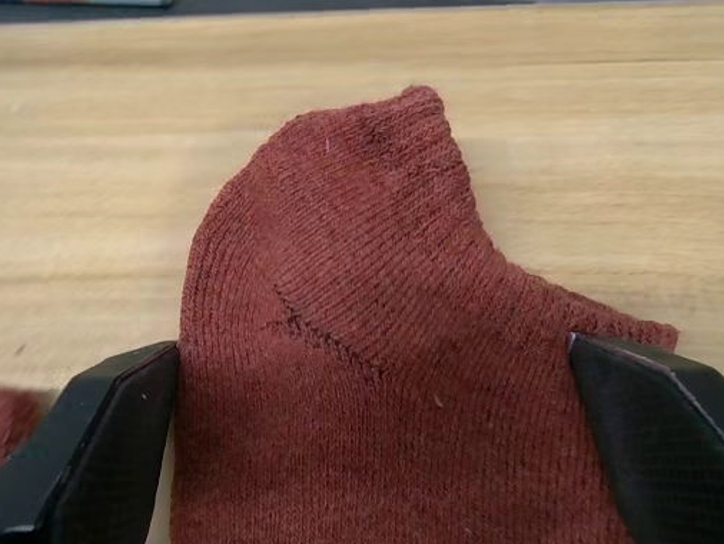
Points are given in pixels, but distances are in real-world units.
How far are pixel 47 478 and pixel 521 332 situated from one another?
7.7 cm

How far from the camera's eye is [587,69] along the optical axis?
146 millimetres

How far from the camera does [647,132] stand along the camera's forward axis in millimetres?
140

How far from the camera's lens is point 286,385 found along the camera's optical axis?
96 mm

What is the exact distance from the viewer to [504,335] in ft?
0.331

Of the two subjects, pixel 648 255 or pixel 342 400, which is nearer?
pixel 342 400

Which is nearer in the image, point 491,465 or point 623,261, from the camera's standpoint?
point 491,465

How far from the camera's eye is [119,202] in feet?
0.417

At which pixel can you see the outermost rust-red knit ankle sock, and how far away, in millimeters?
(395, 428), 95 millimeters

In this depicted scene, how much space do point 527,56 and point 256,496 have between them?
0.123 metres

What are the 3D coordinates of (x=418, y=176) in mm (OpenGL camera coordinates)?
(11, 18, -109)

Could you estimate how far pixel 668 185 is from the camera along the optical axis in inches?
5.28

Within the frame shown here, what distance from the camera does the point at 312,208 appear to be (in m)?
0.107

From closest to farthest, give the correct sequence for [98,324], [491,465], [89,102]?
[491,465], [98,324], [89,102]

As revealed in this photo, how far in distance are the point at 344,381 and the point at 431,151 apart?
0.156 feet

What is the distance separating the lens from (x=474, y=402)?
0.319ft

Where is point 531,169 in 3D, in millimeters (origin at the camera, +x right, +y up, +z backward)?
(39, 23, -133)

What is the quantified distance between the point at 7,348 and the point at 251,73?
0.278 feet
